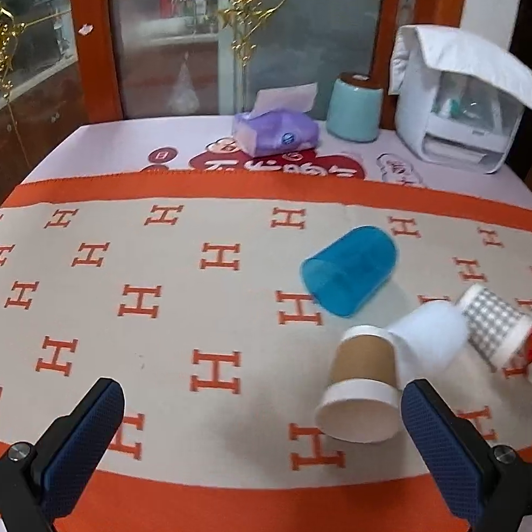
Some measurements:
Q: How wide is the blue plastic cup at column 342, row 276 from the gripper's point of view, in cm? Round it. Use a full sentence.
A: Edge to edge, the blue plastic cup at column 342, row 276 spans 7 cm.
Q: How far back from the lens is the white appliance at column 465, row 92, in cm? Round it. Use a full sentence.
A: The camera is separated from the white appliance at column 465, row 92 by 48 cm.
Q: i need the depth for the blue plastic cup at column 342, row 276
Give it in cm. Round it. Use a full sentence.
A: The blue plastic cup at column 342, row 276 lies at roughly 31 cm from the camera.
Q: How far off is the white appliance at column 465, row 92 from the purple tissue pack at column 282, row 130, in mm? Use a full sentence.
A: Taking depth into account, the purple tissue pack at column 282, row 130 and the white appliance at column 465, row 92 are 391 mm apart.
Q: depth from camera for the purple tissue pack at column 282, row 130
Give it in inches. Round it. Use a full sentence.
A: The distance between the lens and the purple tissue pack at column 282, row 130 is 21 in.
